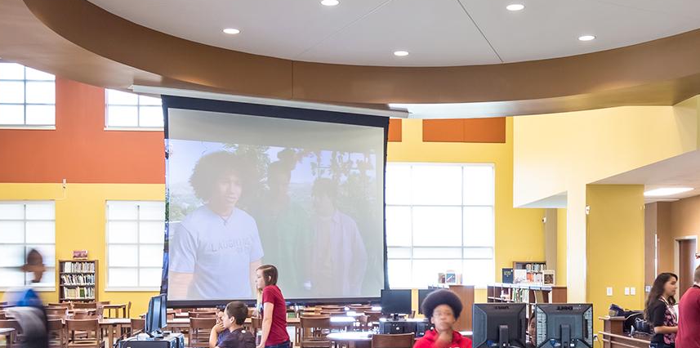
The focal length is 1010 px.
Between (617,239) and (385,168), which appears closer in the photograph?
(385,168)

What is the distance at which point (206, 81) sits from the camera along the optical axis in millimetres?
9158

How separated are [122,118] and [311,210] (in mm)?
11821

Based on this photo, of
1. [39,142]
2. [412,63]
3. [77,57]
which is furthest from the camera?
[39,142]

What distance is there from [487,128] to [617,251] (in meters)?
10.2

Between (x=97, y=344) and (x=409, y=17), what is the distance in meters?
9.61

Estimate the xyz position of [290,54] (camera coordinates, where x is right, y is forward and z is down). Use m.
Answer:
(-0.55, 9.40, -1.12)

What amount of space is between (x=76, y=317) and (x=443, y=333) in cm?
1070

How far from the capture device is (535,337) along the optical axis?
810 centimetres

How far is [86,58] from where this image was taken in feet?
26.3

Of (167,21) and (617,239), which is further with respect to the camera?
(617,239)

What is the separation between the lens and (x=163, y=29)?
8.55 m

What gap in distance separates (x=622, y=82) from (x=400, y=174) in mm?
14613

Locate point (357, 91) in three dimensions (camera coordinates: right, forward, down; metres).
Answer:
(0.07, 9.98, -0.82)

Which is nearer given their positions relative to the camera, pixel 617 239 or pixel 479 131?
pixel 617 239

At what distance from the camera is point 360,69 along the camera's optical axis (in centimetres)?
996

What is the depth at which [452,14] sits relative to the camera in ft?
25.5

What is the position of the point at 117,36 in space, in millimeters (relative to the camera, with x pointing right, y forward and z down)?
(-1879, 8176, -1115)

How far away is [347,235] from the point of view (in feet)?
36.0

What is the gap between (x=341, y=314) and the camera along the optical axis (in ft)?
60.6

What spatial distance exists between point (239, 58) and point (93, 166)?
42.1 feet

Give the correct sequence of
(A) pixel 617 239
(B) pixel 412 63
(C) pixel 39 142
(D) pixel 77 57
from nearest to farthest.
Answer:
(D) pixel 77 57
(B) pixel 412 63
(A) pixel 617 239
(C) pixel 39 142

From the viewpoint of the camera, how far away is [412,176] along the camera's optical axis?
23.8m
